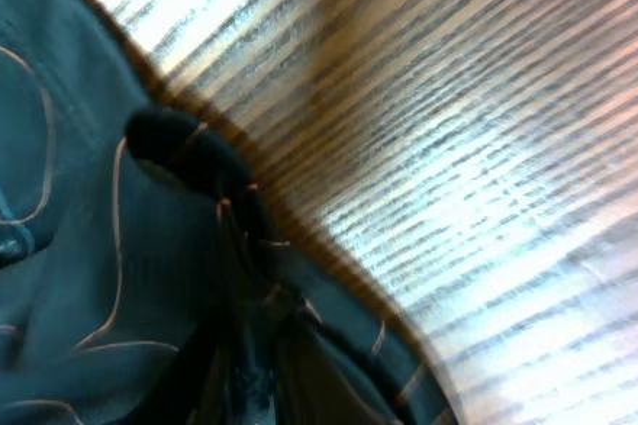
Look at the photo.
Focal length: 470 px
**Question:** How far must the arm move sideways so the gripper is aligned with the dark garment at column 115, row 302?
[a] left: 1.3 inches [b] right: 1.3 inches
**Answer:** a

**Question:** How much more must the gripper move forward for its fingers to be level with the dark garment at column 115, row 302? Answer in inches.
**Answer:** 0.6 inches.

